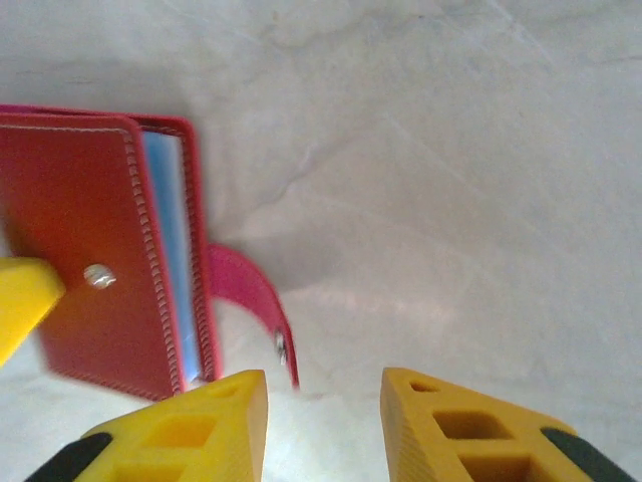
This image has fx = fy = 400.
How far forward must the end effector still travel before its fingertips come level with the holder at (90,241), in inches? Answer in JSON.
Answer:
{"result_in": 1.7}
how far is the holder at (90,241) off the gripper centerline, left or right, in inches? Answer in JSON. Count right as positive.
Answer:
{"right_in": -2.9}
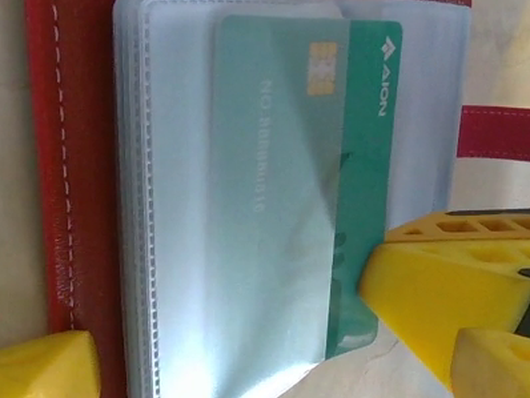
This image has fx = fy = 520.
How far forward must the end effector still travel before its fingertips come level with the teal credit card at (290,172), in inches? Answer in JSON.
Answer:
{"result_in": 1.0}
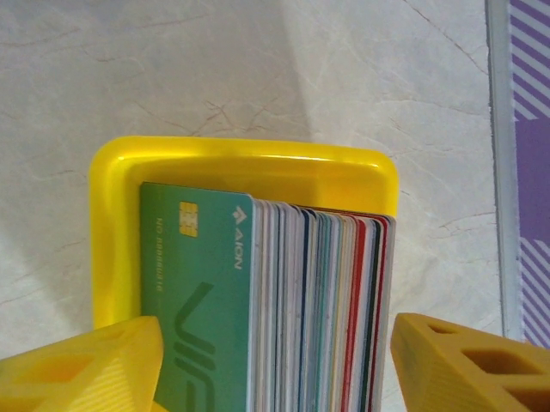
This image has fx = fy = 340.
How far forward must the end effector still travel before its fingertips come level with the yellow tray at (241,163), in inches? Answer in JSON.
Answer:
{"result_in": 2.4}
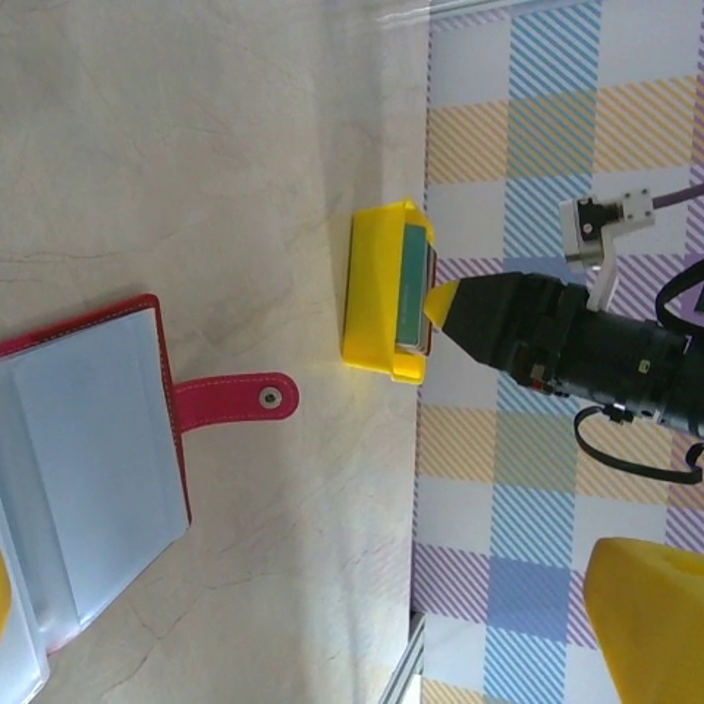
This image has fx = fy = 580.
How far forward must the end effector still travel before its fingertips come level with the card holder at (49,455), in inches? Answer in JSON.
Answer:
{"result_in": 2.9}
